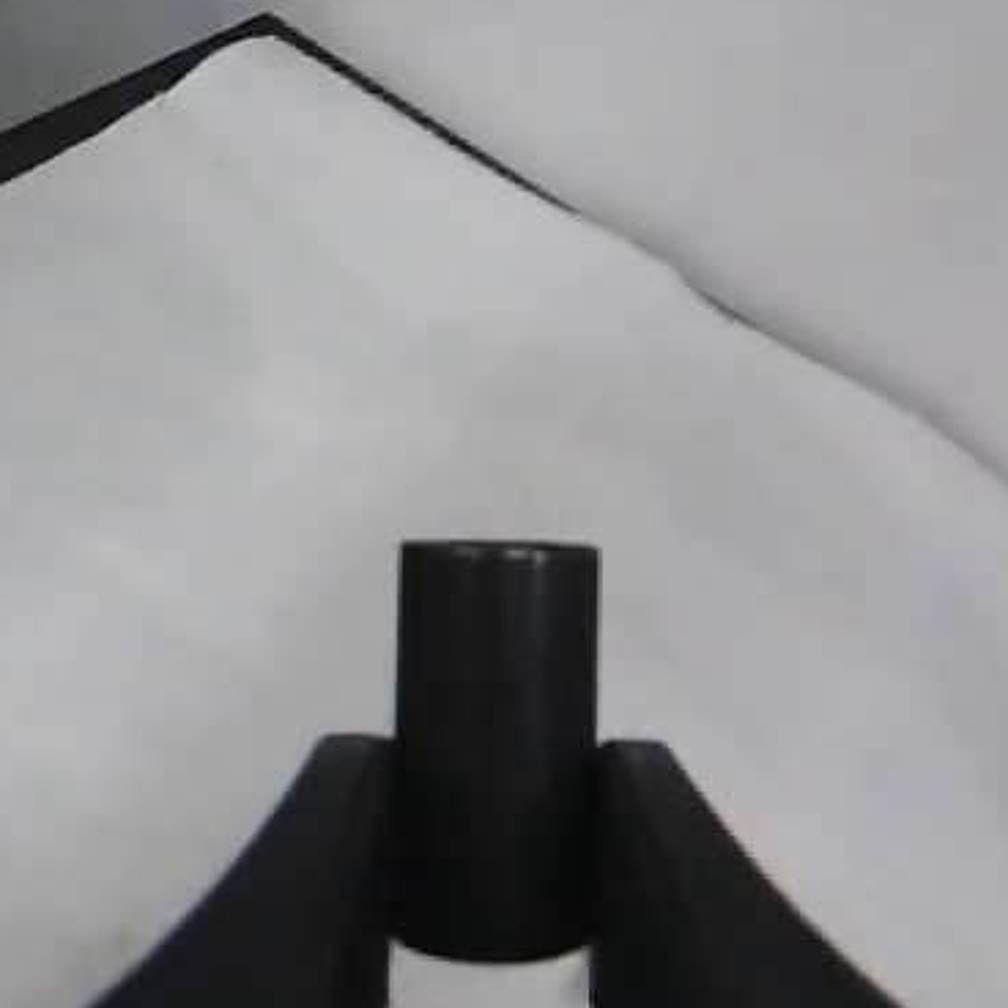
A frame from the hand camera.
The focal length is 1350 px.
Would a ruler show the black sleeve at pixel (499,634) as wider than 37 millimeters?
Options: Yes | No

No

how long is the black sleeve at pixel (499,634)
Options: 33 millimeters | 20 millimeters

33 millimeters

